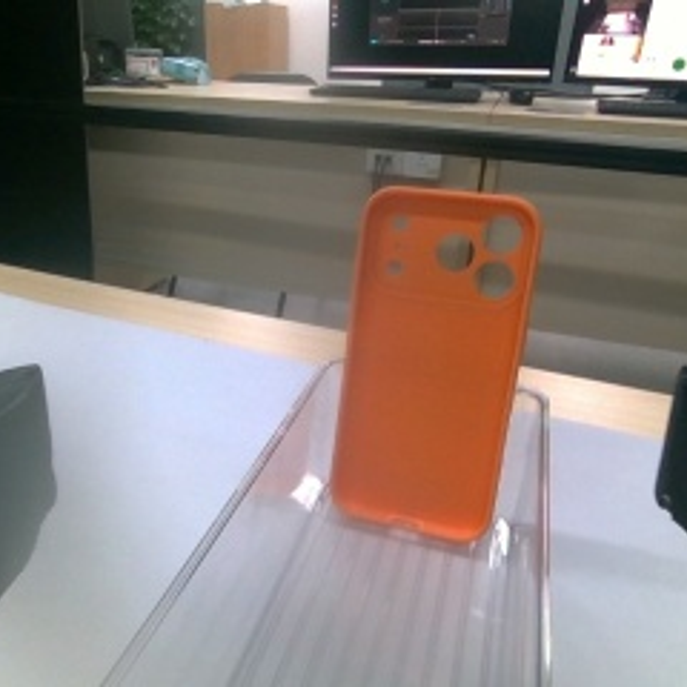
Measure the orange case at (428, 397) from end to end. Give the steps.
Actual span ≈ 15.5 cm
Endpoints: (411, 530), (456, 190)
Span in the image = √((456 - 411)² + (530 - 190)²) = 343 px
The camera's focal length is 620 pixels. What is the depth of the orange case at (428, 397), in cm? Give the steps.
Distance from the camera = focal length · actual span / span in the image = 620 · 15.5 / 343 = 28.0 cm
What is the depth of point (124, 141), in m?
1.671
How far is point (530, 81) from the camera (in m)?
1.593
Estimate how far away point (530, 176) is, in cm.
138.2
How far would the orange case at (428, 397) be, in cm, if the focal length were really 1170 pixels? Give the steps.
Distance from the camera = focal length · actual span / span in the image = 1170 · 15.5 / 343 = 52.9 cm
